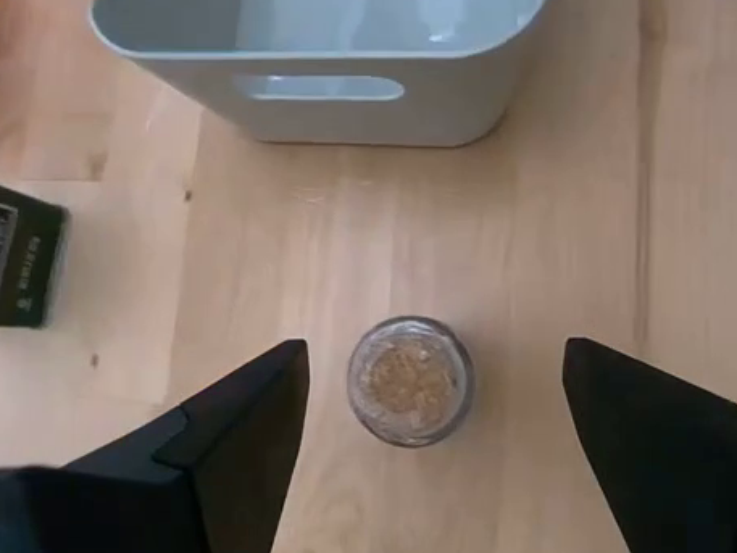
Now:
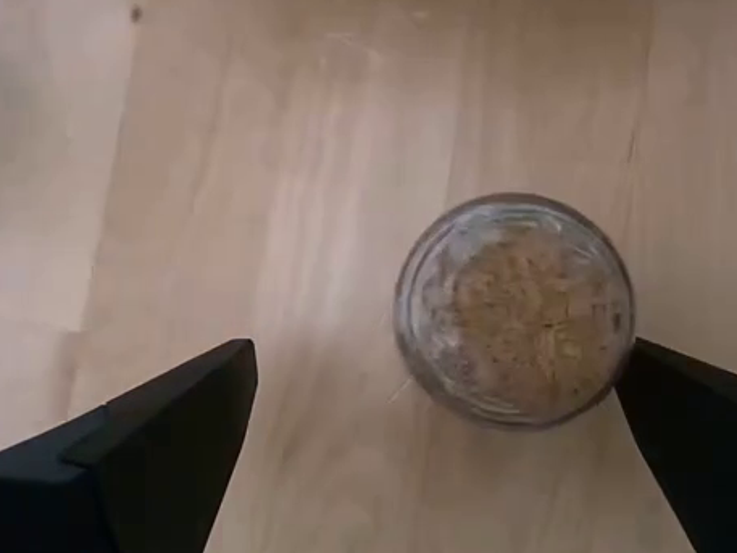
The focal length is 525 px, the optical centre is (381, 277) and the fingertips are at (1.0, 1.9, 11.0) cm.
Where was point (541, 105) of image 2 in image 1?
[446, 234]
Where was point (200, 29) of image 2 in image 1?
[228, 203]
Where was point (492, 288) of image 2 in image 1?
[390, 373]
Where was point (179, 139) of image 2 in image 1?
[219, 275]
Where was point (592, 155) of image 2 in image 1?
[482, 265]
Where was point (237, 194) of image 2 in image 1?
[258, 308]
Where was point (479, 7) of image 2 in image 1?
[404, 175]
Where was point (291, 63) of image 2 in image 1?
[285, 219]
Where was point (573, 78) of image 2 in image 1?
[467, 215]
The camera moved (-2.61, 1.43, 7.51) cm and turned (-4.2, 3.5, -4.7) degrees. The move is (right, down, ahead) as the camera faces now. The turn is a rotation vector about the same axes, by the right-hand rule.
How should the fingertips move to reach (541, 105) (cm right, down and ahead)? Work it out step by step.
Match in image 1: (446, 234)
Lens distortion: small
With the camera's turn undone = (446, 234) rotated by (4.2, -3.5, 4.7) degrees = (419, 200)
Parallax in x = 419 - 541 = -122 px
Pixels from centre = 419 - 381 = 38 px
Depth = (focal length * move right - pixels from centre * move ahead) / parallax = (525 * (-2.61) - 38 * 7.51) / (-122) = (-1370.25 - 285.38) / (-122) = -1655.63 / (-122) = 13.6 cm
Right of the camera = (x - centre x) * depth / focal length = (541 - 381) * 13.6 / 525 = 4.1 cm
Down from the camera = (y - centre y) * depth / focal length = (105 - 277) * 13.6 / 525 = -4.5 cm
From the fingertips = (right, down, depth) - fingertips = (4.1, -4.5, 13.6) - (1.0, 1.9, 11.0) = (3.1, -6.4, 2.6) cm
Between the fingers? no
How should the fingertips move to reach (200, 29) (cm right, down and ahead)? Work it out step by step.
Match in image 1: (228, 203)
Lens distortion: small
With the camera's turn undone = (228, 203) rotated by (4.2, -3.5, 4.7) degrees = (199, 147)
Parallax in y = 147 - 29 = 118 px
Pixels from centre = 147 - 277 = -130 px
Depth = (focal length * move down - pixels from centre * move ahead) / parallax = (525 * 1.43 - (-130) * 7.51) / 118 = (750.75 - (-976.3)) / 118 = 1727.05 / 118 = 14.6 cm
Right of the camera = (x - centre x) * depth / focal length = (200 - 381) * 14.6 / 525 = -5.0 cm
Down from the camera = (y - centre y) * depth / focal length = (29 - 277) * 14.6 / 525 = -6.9 cm
From the fingertips = (right, down, depth) - fingertips = (-5.0, -6.9, 14.6) - (1.0, 1.9, 11.0) = (-6.0, -8.8, 3.6) cm
Between the fingers? no
